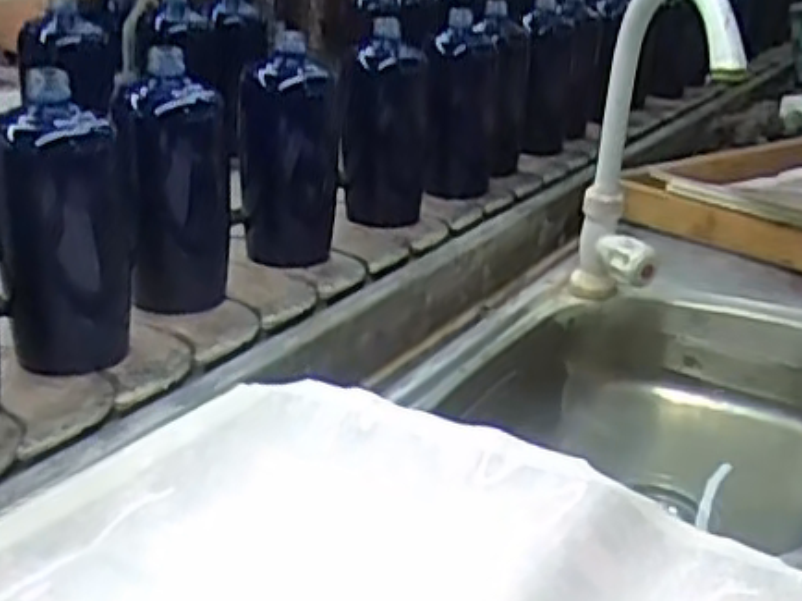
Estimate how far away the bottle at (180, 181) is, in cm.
81.8
